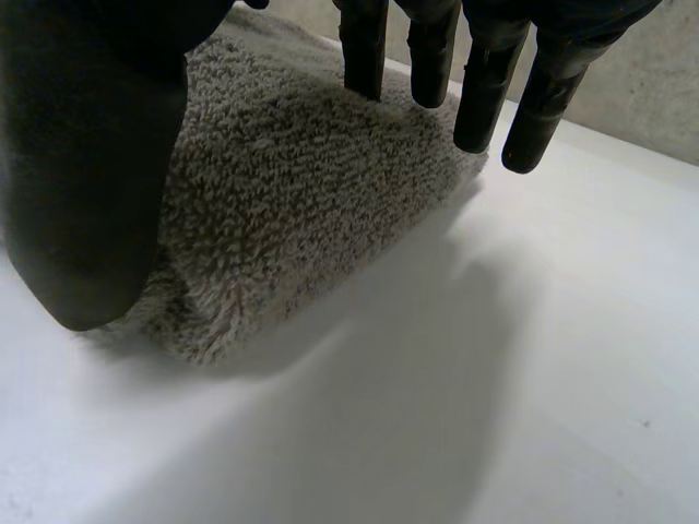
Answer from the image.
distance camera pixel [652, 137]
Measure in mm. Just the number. 526
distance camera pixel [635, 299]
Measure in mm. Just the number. 215
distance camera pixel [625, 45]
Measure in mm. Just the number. 515
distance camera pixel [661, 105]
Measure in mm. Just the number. 511
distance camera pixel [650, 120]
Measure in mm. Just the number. 523
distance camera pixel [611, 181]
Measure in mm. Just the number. 359
